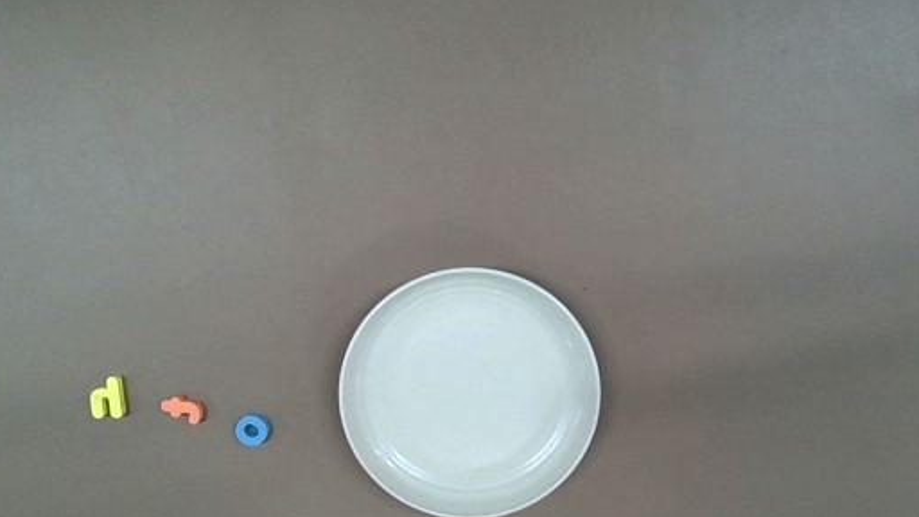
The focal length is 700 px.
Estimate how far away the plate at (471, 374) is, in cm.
53.0
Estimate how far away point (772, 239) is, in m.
0.53
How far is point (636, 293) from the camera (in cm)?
53.6
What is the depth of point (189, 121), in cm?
50.5
